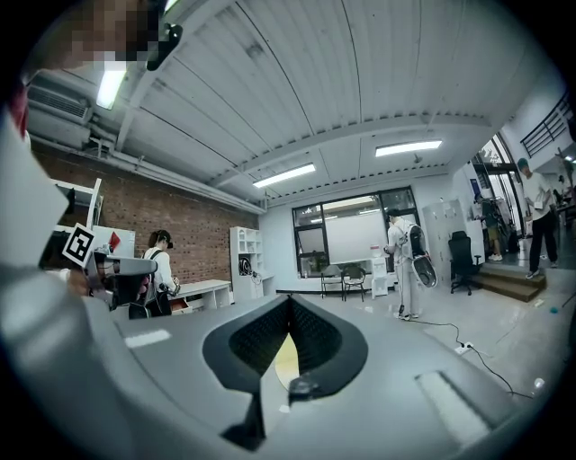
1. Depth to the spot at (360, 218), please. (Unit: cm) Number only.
340.9
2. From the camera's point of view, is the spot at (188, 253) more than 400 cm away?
Nope.
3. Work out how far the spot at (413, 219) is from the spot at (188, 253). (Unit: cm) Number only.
518.5
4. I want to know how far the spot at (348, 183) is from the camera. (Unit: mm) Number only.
3287
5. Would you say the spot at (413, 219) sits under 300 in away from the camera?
Yep.
